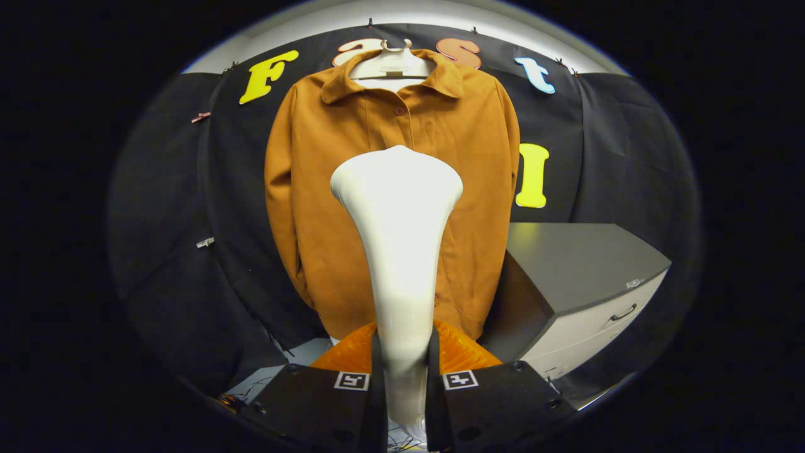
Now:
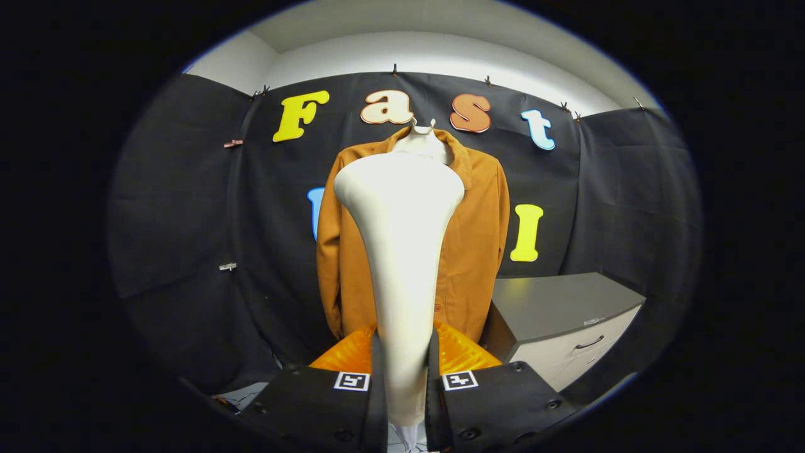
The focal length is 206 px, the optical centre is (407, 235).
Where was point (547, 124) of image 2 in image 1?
[544, 72]
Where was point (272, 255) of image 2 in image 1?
[247, 222]
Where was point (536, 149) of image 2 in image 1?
[535, 91]
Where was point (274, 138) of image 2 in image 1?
[241, 101]
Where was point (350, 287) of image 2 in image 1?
[310, 239]
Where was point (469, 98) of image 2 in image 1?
[455, 41]
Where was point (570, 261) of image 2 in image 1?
[581, 210]
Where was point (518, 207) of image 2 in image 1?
[522, 146]
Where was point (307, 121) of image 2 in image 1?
[274, 78]
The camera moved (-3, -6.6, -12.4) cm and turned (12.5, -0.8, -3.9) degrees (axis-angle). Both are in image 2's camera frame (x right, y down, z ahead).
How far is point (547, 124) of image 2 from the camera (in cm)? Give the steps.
Match in image 1: (544, 72)
Lens distortion: too large to triangulate
Depth by eye ≈ 77.5 cm
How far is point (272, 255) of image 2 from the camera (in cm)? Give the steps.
Match in image 1: (247, 222)
Lens distortion: too large to triangulate
Depth by eye ≈ 80.3 cm
